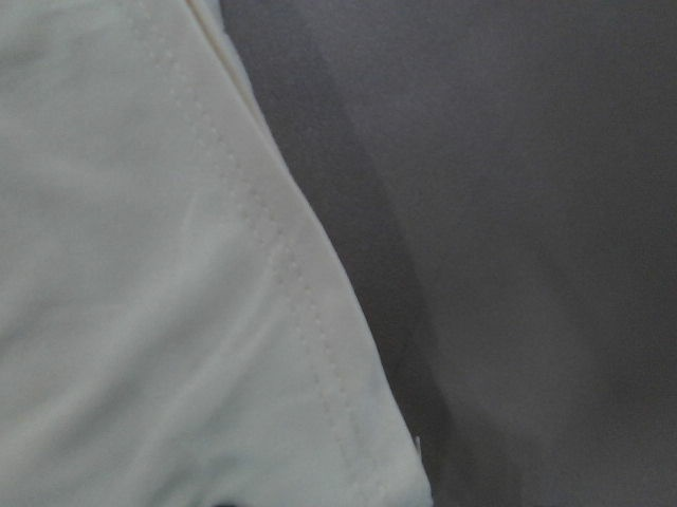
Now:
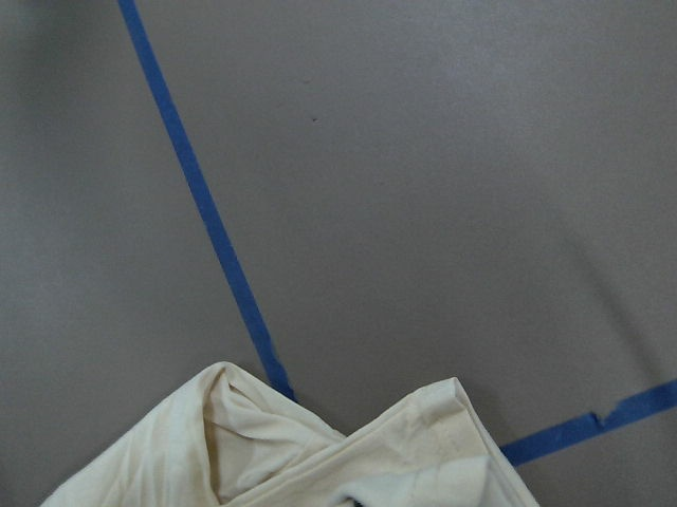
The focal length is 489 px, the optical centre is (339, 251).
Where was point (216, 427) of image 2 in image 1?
out of view
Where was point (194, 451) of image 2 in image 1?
out of view
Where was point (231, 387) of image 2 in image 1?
out of view
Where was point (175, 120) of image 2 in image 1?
out of view
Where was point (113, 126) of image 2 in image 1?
out of view
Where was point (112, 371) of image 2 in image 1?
out of view
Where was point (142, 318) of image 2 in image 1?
out of view
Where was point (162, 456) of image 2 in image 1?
out of view
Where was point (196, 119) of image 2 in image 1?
out of view
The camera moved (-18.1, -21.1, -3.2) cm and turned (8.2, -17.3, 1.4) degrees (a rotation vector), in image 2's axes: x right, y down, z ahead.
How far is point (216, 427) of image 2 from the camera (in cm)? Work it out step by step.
In image 1: out of view, so can't triangulate
Depth ≈ 24.2 cm
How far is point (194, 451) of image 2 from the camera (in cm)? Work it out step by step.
In image 1: out of view, so can't triangulate
Depth ≈ 23.8 cm
